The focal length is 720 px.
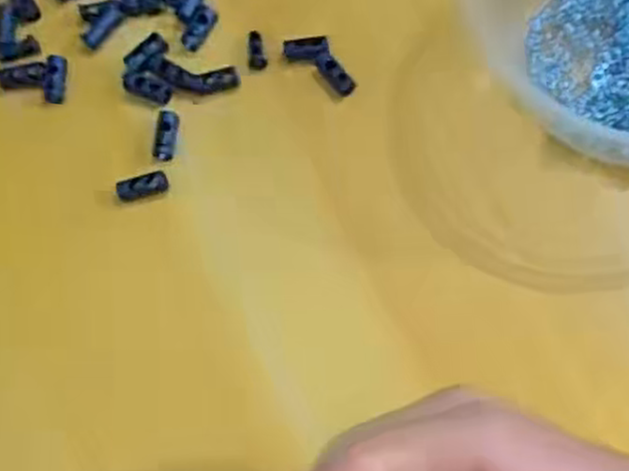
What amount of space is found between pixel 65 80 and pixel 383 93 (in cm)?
12.8

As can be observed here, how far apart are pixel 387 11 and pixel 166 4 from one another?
9.1 centimetres

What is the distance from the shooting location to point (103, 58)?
32.0 centimetres

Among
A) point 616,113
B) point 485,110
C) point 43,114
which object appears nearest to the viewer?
point 616,113

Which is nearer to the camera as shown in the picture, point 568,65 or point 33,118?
point 568,65

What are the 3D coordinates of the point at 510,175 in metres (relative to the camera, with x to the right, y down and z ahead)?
(0.076, -0.024, 0.274)

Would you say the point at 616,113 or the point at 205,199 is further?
the point at 205,199

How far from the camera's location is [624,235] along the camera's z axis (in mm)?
253

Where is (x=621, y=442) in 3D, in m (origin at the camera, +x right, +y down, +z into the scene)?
(0.104, 0.070, 0.226)

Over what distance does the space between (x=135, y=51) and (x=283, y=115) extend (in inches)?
2.68

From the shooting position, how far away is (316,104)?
29.3 cm

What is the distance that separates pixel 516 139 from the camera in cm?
27.7

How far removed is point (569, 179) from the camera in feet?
0.879

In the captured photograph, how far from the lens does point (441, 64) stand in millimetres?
293

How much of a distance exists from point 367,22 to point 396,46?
0.052ft

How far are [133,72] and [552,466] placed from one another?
0.239 meters

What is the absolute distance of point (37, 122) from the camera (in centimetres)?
31.8

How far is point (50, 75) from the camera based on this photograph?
31.9cm

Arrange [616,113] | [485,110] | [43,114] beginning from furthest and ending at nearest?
[43,114] > [485,110] > [616,113]

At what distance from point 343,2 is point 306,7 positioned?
0.015 meters

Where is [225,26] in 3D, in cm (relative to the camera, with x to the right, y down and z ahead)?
(-3.4, -8.4, 31.3)

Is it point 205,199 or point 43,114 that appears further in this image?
point 43,114

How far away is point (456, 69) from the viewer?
291 mm
